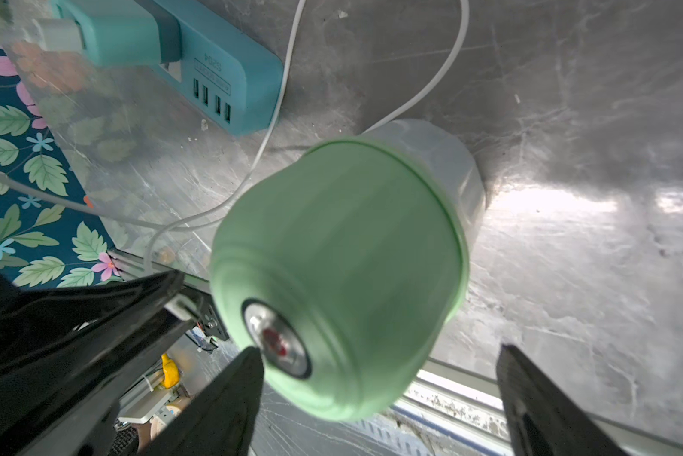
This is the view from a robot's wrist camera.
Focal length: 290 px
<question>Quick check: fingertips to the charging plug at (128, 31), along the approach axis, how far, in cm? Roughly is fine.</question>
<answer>12 cm</answer>
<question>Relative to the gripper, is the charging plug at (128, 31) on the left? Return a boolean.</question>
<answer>true</answer>
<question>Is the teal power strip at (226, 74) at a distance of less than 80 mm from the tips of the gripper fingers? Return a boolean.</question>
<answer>false</answer>
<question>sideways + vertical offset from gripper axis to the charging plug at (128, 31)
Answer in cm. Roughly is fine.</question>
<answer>left by 14 cm and up by 9 cm</answer>
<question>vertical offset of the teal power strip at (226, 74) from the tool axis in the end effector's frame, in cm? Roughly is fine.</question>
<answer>up by 7 cm</answer>
